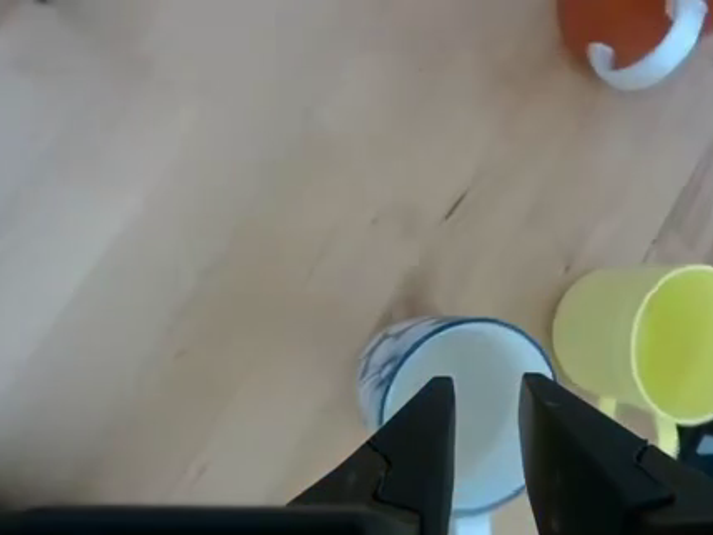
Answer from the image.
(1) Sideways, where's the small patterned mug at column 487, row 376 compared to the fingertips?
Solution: Right 1.7 cm
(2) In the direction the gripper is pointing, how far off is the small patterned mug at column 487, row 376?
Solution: 11.1 cm
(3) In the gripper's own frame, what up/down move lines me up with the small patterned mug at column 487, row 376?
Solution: Down 5.2 cm
